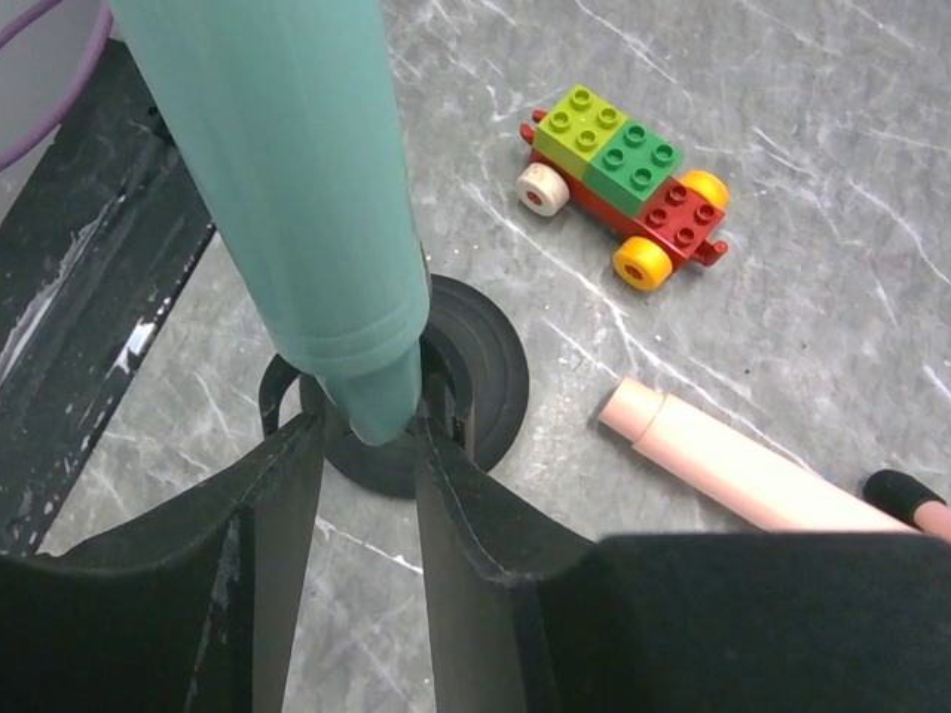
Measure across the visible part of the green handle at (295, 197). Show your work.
Actual size ≈ 3.4 cm
Edge pixels: (222, 234), (403, 145)
Size in pixels = √((403 - 222)² + (234 - 145)²) = 202 px
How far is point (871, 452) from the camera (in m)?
0.30
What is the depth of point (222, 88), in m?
0.09
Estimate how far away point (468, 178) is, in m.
0.36
